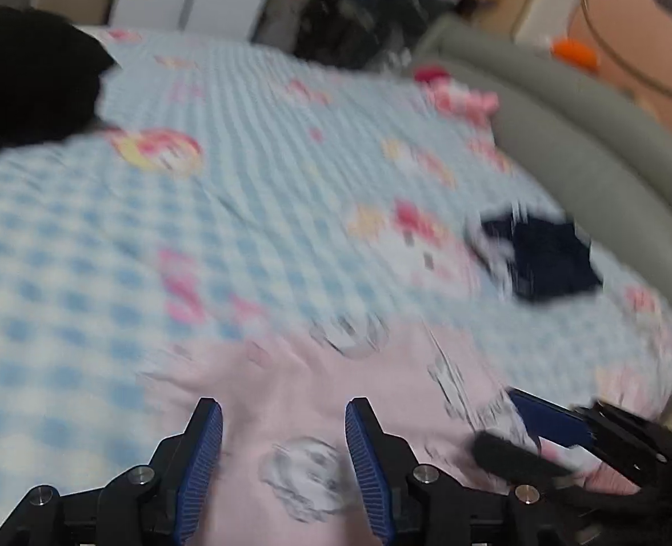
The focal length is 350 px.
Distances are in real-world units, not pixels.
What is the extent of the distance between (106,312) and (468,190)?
627 millimetres

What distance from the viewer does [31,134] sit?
0.753 ft

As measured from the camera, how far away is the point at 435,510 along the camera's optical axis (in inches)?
2.38

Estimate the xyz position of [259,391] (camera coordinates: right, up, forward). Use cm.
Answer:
(-3.2, -5.0, 14.1)

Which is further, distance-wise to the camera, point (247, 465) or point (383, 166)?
point (383, 166)

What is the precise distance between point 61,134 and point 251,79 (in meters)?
0.543

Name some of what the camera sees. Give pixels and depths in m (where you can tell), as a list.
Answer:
- blue-checked blanket [72, 291]: 0.151 m
- grey padded headboard [605, 154]
- pink garment [290, 389]: 0.145 m
- small navy garment [541, 258]: 0.415 m

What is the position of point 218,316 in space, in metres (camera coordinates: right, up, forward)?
(-0.065, -0.023, 0.185)

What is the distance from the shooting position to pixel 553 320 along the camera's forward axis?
0.384 meters

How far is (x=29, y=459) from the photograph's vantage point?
0.262 ft

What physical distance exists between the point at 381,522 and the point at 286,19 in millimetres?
2117

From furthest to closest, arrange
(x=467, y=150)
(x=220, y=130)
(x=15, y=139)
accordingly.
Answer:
(x=467, y=150)
(x=220, y=130)
(x=15, y=139)

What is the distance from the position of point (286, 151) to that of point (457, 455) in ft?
1.320

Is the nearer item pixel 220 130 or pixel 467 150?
pixel 220 130

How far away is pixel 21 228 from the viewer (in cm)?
15.9

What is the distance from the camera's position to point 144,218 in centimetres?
22.2

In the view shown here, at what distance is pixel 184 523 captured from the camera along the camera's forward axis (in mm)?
57

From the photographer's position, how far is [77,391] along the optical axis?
113mm
